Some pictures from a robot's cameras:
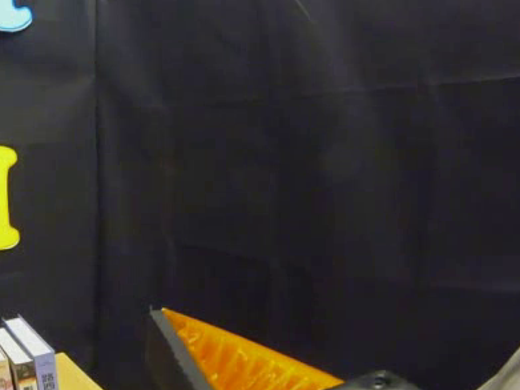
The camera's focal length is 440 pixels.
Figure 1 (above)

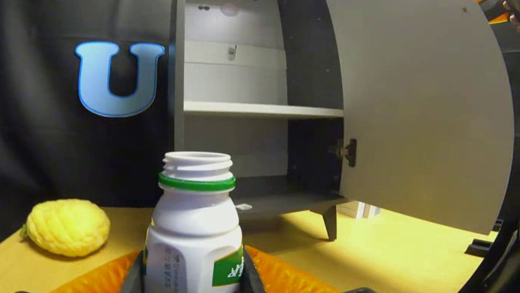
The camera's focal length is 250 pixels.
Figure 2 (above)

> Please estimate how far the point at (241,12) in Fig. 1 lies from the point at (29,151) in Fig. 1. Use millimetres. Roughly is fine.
around 641 millimetres
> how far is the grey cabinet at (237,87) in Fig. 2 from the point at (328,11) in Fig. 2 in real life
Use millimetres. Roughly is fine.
around 362 millimetres
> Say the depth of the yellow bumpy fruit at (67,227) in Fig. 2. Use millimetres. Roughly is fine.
around 331 millimetres
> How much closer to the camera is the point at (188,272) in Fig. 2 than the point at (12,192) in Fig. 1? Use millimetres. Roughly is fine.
817 millimetres
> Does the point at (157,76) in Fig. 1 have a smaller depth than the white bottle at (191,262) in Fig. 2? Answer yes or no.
no
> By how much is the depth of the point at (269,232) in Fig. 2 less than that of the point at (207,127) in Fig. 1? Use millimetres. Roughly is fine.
270 millimetres
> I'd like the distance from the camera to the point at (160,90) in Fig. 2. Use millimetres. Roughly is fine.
around 763 millimetres
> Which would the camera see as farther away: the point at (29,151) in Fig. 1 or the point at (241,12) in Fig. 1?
the point at (29,151) in Fig. 1
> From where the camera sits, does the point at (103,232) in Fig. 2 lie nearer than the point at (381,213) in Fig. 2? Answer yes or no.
yes
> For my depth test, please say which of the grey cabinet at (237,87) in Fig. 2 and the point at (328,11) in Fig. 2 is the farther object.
the grey cabinet at (237,87) in Fig. 2
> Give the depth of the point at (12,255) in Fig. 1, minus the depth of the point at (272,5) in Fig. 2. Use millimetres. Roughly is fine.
191 millimetres
